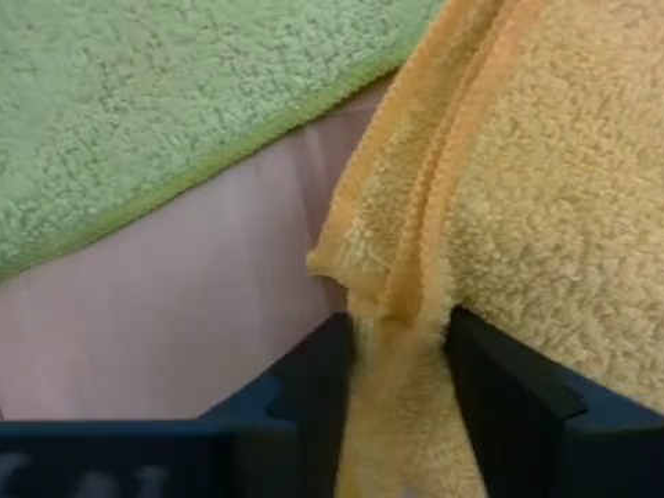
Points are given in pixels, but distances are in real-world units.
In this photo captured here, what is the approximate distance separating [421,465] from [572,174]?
76mm

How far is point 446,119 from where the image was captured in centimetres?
9.8

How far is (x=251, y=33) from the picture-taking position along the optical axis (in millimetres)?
103

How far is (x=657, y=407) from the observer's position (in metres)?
0.099

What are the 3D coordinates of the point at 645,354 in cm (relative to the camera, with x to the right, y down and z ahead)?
(7.1, 2.4, 9.7)

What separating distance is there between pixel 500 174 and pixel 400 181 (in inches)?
0.89

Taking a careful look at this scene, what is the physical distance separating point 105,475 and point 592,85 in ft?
0.365

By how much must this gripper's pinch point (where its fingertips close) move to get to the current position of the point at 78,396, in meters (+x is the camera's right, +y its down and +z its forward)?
(-0.076, 0.015, 0.001)

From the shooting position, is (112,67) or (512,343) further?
(112,67)

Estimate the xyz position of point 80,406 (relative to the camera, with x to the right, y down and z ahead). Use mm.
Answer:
(-60, 38, 109)

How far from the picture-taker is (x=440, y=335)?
100mm

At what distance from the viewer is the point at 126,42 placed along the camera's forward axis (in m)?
0.105

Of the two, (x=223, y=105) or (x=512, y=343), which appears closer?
(x=512, y=343)

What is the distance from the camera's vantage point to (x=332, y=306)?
105mm

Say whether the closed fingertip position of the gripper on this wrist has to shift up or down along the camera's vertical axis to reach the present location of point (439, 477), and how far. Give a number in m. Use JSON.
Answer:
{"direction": "down", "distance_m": 0.034}

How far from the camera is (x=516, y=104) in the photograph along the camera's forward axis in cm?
9.8

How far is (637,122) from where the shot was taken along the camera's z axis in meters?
0.096

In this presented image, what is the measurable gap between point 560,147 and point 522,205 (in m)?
0.016

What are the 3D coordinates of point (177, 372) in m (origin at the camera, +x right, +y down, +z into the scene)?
(-0.036, 0.029, 0.107)

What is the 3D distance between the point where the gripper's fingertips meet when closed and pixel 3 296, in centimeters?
9.4

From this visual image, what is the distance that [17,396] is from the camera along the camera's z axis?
111 mm

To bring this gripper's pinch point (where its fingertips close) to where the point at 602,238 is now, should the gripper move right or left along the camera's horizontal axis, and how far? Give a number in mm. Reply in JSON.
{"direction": "right", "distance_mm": 45}

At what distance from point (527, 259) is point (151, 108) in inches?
3.63

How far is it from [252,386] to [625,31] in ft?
0.348
